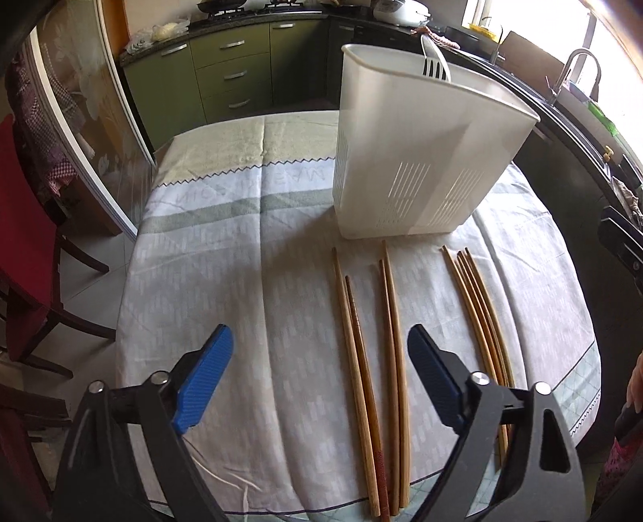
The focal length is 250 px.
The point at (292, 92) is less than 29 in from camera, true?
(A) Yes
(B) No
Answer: B
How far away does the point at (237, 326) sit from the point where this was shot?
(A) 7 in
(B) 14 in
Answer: A
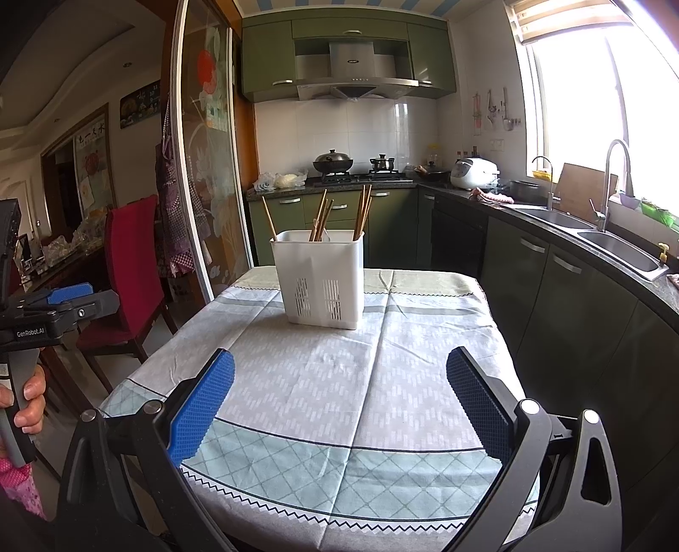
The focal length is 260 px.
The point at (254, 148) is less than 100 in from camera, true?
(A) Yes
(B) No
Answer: A
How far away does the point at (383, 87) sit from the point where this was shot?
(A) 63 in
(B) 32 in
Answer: A
